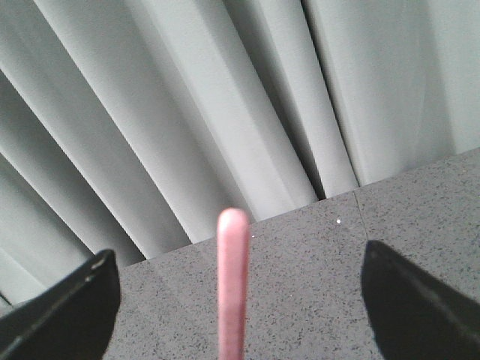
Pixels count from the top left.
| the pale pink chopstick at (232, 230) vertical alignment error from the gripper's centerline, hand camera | up: 29mm |
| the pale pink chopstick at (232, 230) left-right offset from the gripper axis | left: 4mm |
